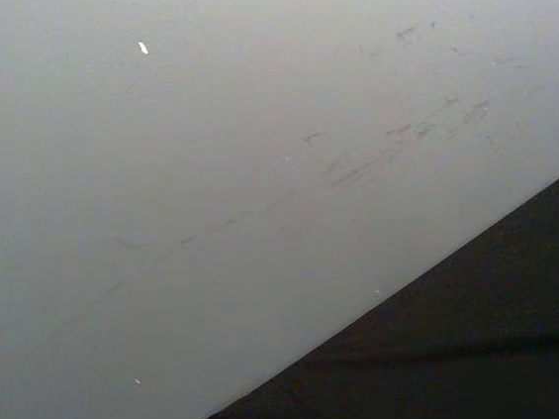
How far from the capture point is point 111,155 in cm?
33.8

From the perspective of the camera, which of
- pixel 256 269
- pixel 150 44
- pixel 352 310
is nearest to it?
pixel 150 44

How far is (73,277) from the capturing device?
1.090ft

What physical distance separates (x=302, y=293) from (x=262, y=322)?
0.051 m

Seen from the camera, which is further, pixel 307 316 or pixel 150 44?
pixel 307 316

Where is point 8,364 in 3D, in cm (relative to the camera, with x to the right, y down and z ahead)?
(-22.7, 12.9, 31.7)

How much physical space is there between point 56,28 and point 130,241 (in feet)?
0.618

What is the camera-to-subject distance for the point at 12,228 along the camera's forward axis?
313 millimetres

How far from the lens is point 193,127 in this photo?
363mm

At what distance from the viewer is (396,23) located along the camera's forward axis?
438 millimetres

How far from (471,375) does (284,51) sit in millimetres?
332

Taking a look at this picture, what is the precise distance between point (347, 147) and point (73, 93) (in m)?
0.269

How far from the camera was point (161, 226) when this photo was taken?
0.357 metres

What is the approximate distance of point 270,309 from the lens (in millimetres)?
400

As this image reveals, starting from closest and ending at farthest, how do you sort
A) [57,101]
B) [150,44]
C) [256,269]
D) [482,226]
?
[57,101] < [150,44] < [256,269] < [482,226]

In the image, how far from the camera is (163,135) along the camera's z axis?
1.160ft

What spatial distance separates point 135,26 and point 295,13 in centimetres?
15.8

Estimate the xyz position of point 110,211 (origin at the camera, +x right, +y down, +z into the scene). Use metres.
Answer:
(-0.150, 0.002, 0.340)

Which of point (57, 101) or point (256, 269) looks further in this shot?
point (256, 269)

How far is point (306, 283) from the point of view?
1.357 ft

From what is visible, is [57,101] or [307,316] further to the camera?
[307,316]

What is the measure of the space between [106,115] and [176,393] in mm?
266

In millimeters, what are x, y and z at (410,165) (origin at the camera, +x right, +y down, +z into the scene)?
(151, -50, 455)
